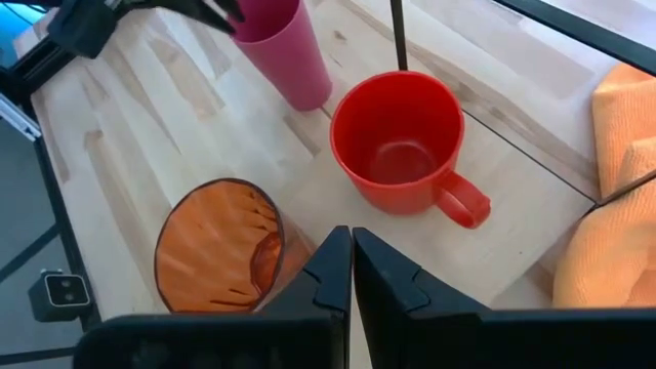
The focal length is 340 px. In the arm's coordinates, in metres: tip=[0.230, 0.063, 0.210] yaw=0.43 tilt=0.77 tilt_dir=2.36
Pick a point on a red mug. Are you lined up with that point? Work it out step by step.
Red mug: pixel (397, 127)
Spot straight below the gripper: (415, 282)
Gap right in the picture ≈ 0.002 m
Gap up in the picture ≈ 0.121 m
Picture right, in the arm's axes = (cos(yaw), sin(yaw)) = (cos(0.43), sin(0.43)) = (0.909, 0.417)
Picture up, in the arm's axes = (-sin(yaw), cos(yaw)) = (-0.417, 0.909)
Move = gap right × picture right + gap up × picture up = 0.002 × (0.909, 0.417) + 0.121 × (-0.417, 0.909) = (-0.049, 0.111) m
Goal = tip + move = (0.230, 0.063) + (-0.049, 0.111) = (0.181, 0.174) m
Distance to move = √((-0.049)² + 0.111²) = 0.121 m
Lined up (within 0.02 m)? 0.121 ≥ 0.02, so no
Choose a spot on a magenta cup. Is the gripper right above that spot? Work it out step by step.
Magenta cup: pixel (288, 60)
Spot straight below the gripper: (415, 282)
Gap right in the picture ≈ -0.093 m
Gap up in the picture ≈ 0.199 m
Picture right, in the arm's axes = (cos(yaw), sin(yaw)) = (cos(0.43), sin(0.43)) = (0.909, 0.417)
Picture up, in the arm's axes = (-sin(yaw), cos(yaw)) = (-0.417, 0.909)
Move = gap right × picture right + gap up × picture up = -0.093 × (0.909, 0.417) + 0.199 × (-0.417, 0.909) = (-0.168, 0.142) m
Goal = tip + move = (0.230, 0.063) + (-0.168, 0.142) = (0.062, 0.205) m
Distance to move = √((-0.168)² + 0.142²) = 0.220 m
Lined up (within 0.02 m)? 0.220 ≥ 0.02, so no
